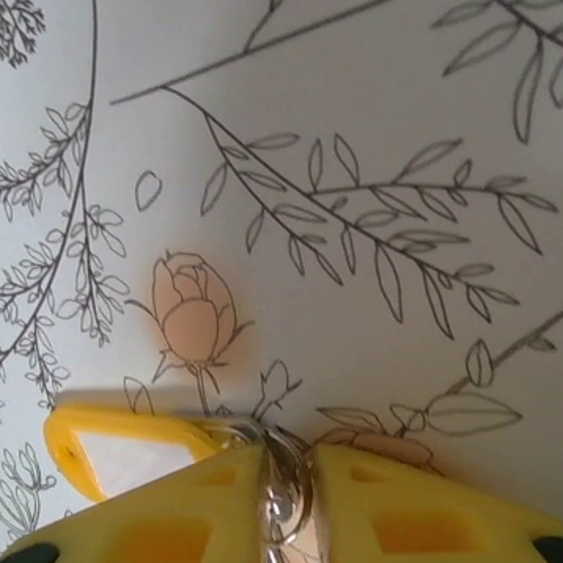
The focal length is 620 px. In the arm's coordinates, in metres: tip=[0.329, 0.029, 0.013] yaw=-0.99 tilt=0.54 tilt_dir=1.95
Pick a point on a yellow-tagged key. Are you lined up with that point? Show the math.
Yellow-tagged key: at (115, 445)
Spot straight below the gripper: (296, 465)
Gap right in the picture ~ -0.038 m
Gap up in the picture ~ -0.009 m, after correcting for the viewing angle (in raw pixels, the point is above the landing spot)
Picture right, in the arm's axes = (cos(yaw), sin(yaw)) = (cos(-0.99), sin(-0.99)) = (0.549, -0.836)
Picture up, in the arm's axes = (-sin(yaw), cos(yaw)) = (0.836, 0.549)
Move = gap right * picture right + gap up * picture up = -0.038 * (0.549, -0.836) + (-0.009) * (0.836, 0.549) = (-0.028, 0.027) m
Target = tip + move = (0.329, 0.029) + (-0.028, 0.027) = (0.301, 0.056) m
Distance to move = sqrt((-0.028)**2 + 0.027**2) = 0.039 m
Lined up (within 0.02 m)? 0.039 >= 0.02, so no
